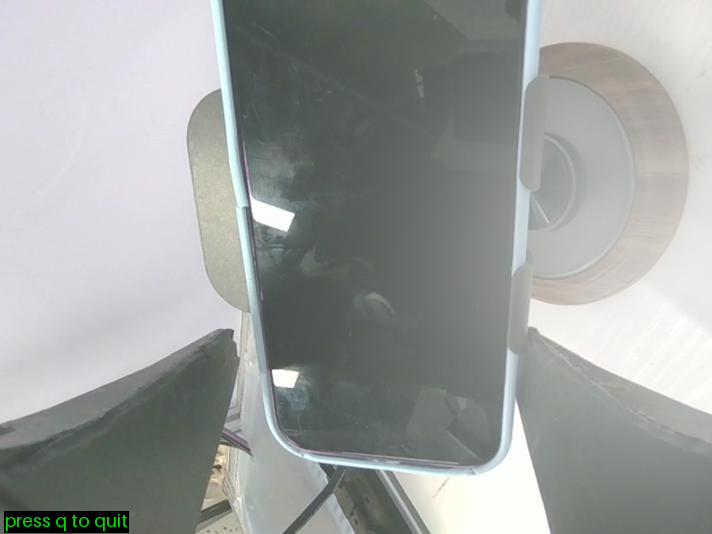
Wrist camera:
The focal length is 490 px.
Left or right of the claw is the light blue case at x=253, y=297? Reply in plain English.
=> With respect to the fingers, the light blue case at x=253, y=297 is located on the left.
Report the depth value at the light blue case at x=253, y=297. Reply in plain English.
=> The light blue case at x=253, y=297 is at a depth of 13.8 cm.
